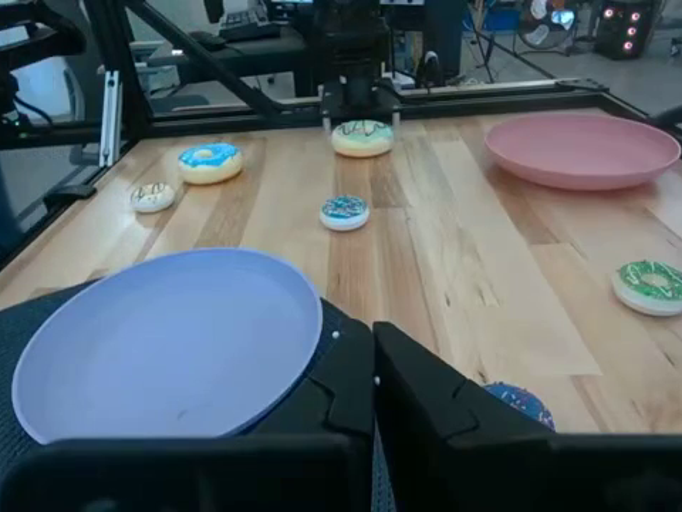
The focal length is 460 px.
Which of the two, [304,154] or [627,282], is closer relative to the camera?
[627,282]

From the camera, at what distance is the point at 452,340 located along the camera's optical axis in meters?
0.318

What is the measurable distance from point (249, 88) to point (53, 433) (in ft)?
1.902

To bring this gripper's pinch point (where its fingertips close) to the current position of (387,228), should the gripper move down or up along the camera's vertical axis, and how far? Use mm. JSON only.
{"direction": "up", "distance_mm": 46}

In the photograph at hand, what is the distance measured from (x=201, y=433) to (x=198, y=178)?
0.373m

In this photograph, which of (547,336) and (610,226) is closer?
(547,336)

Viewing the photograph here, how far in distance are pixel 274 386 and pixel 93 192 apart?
436mm

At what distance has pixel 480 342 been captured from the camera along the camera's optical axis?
31.5 cm

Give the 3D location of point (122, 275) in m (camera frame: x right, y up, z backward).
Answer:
(-0.176, -0.015, -0.363)

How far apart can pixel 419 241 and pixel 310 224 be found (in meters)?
0.112

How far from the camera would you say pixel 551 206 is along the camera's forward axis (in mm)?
463

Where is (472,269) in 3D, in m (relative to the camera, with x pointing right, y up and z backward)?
(0.109, -0.011, -0.386)

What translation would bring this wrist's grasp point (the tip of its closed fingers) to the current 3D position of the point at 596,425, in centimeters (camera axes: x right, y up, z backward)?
(13.4, -7.5, -14.7)

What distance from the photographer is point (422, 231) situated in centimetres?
44.2

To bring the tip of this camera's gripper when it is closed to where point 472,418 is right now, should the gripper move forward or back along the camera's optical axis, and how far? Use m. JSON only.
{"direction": "back", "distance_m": 0.048}

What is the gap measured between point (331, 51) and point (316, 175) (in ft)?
0.721

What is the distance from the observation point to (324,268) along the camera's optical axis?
40.0 centimetres

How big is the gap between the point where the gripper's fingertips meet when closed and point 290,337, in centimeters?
20.7

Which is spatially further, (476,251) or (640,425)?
(476,251)

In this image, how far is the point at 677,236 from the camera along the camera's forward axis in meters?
0.406

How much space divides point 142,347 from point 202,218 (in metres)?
0.207

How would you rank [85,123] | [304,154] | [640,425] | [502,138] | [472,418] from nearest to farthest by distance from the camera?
[472,418] < [640,425] < [502,138] < [304,154] < [85,123]

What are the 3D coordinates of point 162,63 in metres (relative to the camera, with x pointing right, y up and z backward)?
(-0.286, 0.309, -0.727)

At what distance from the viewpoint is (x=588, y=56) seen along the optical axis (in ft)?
11.866

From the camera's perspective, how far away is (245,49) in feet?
3.690

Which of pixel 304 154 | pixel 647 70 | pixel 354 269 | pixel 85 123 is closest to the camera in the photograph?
pixel 354 269

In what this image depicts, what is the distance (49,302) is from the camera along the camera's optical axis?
374 millimetres
